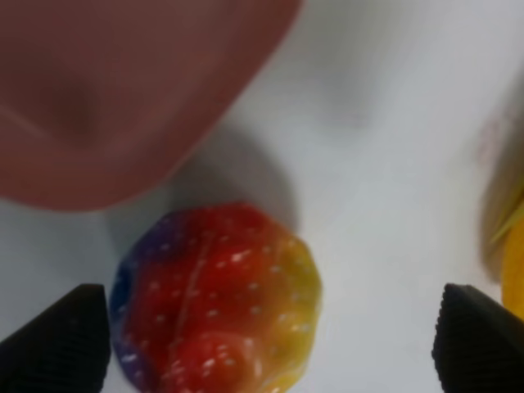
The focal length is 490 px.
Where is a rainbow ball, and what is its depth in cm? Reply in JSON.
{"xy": [214, 299], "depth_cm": 12.8}
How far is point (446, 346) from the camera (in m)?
0.117
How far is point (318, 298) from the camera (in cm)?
14.9
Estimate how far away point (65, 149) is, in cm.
15.6
